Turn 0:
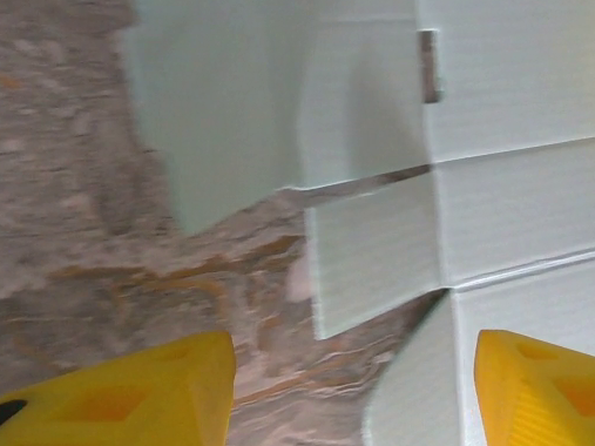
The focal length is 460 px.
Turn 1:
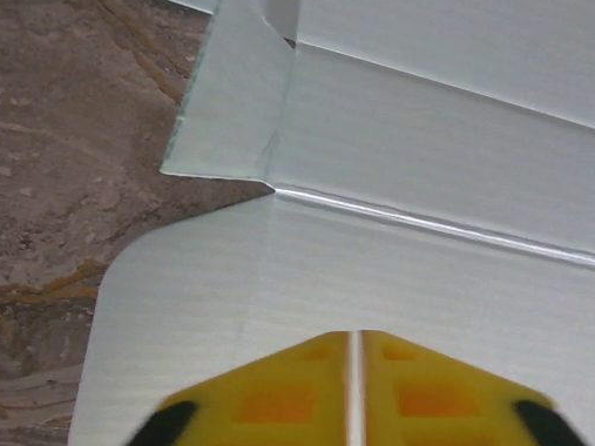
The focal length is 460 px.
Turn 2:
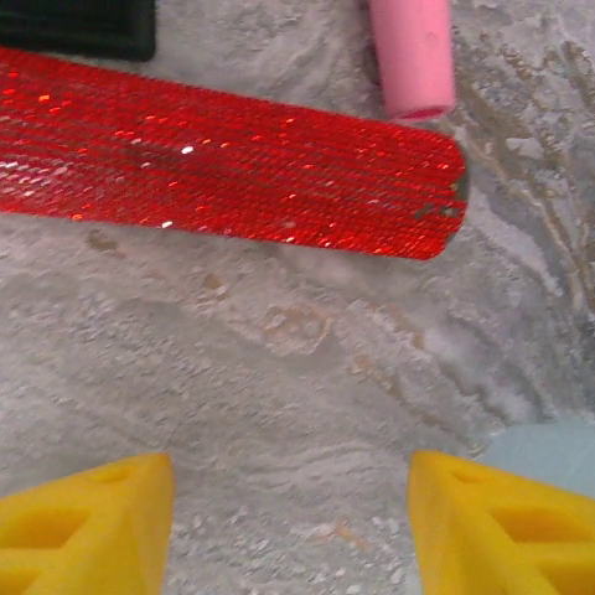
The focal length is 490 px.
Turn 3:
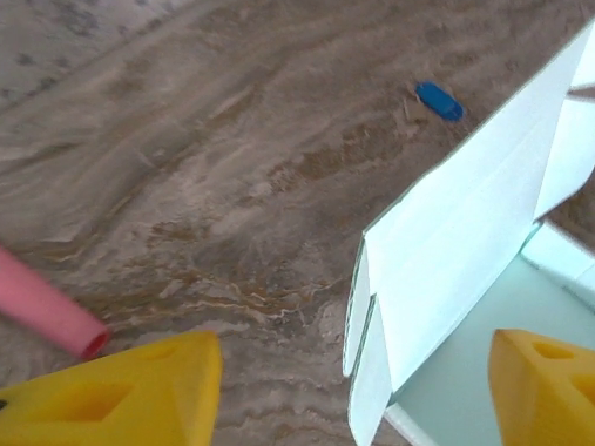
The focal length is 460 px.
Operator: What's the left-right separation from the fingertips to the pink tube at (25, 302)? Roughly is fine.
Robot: 8 inches to the left
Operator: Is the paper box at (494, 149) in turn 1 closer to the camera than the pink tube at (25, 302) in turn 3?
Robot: Yes
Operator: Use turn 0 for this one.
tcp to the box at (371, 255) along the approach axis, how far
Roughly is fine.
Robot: 2 inches
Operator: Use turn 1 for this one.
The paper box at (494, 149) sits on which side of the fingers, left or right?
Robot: Right
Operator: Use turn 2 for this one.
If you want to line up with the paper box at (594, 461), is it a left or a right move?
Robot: Right
